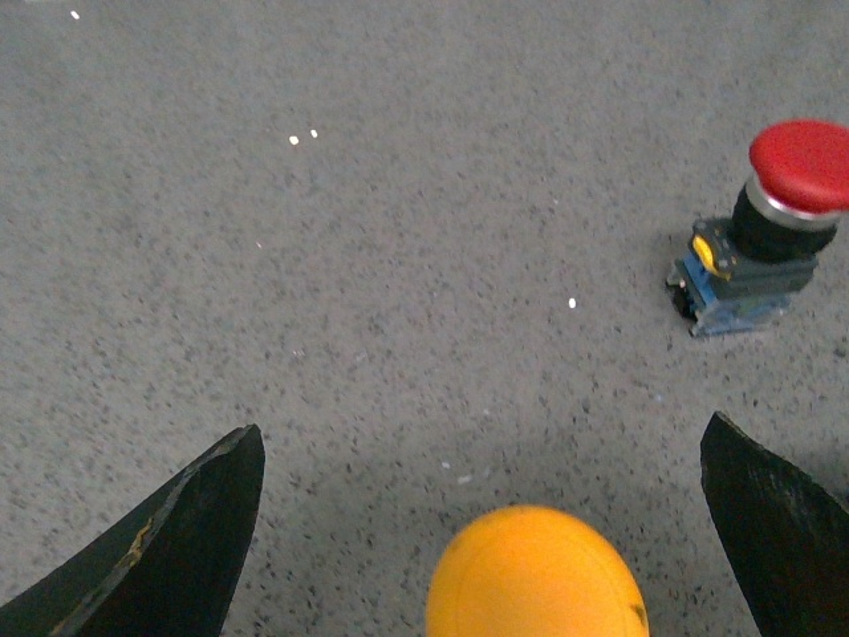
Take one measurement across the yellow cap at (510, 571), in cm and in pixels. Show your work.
Real span ≈ 3.4 cm
Opposite edges: (435, 571), (629, 571)
Apparent span = 629 - 435 = 194 px
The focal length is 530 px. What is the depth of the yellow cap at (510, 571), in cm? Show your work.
Depth = focal length · real span / apparent span = 530 · 3.4 / 194 = 9.3 cm
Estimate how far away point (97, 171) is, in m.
0.275
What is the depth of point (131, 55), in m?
0.347
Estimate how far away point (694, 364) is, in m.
0.204
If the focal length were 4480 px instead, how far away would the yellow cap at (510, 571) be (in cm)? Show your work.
Depth = focal length · real span / apparent span = 4480 · 3.4 / 194 = 78.5 cm
